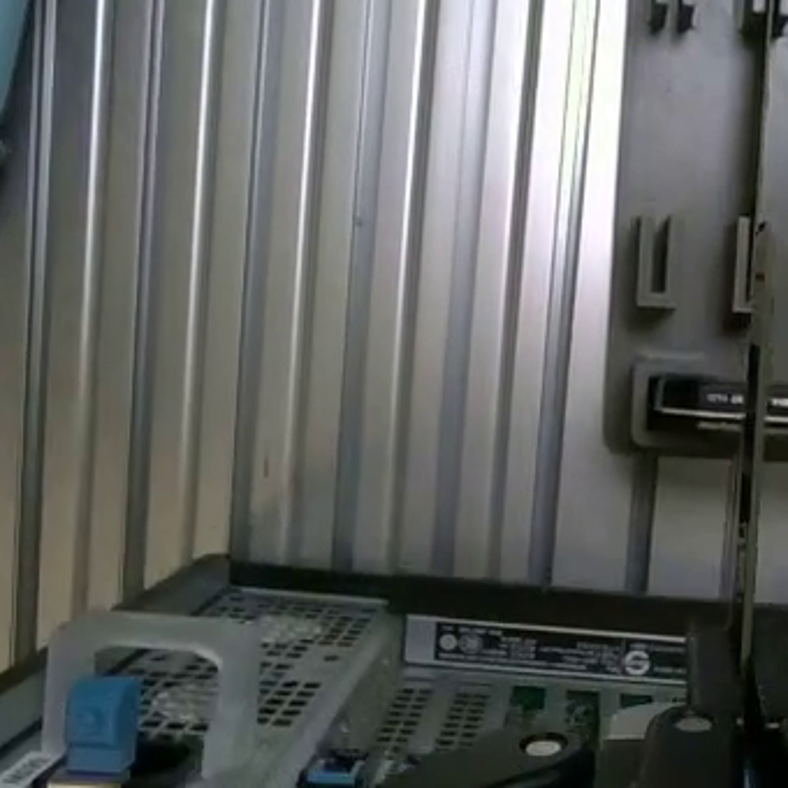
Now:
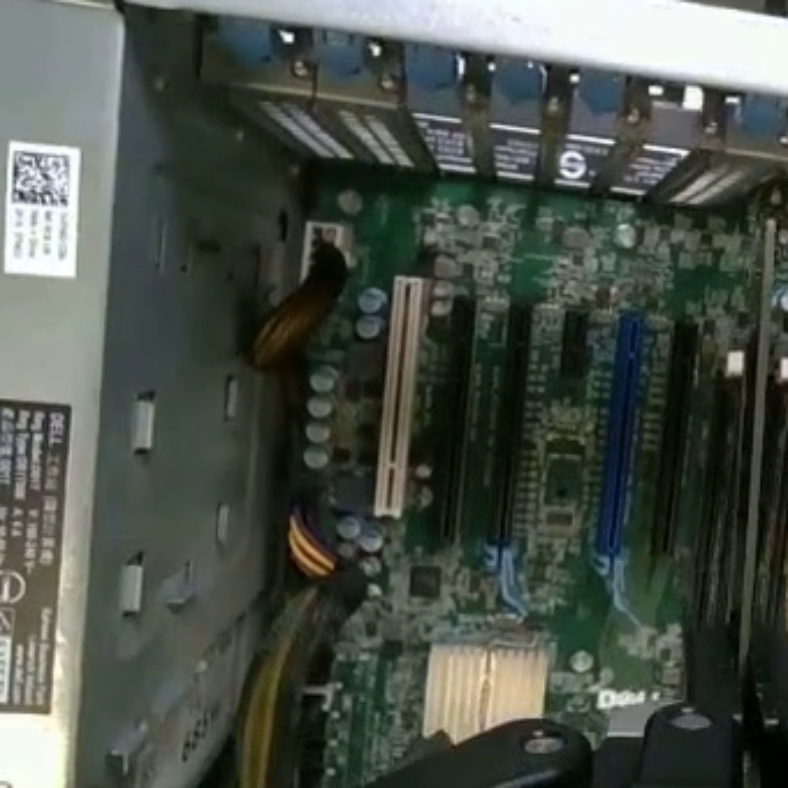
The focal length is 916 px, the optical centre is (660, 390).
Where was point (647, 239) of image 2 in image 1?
hidden
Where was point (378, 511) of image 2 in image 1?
out of view
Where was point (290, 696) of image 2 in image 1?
out of view
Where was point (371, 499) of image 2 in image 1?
out of view
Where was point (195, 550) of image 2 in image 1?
out of view
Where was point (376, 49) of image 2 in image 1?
out of view
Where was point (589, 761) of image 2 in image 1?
on the gripper
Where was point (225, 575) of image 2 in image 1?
out of view
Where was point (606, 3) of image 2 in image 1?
out of view
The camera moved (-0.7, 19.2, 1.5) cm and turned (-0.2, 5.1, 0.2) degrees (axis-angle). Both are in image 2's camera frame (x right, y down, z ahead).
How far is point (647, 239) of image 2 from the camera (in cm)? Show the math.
In image 1: hidden, so can't triangulate
Estimated depth ≈ 35.1 cm
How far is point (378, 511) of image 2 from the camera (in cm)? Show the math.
In image 1: out of view, so can't triangulate
Estimated depth ≈ 32.7 cm
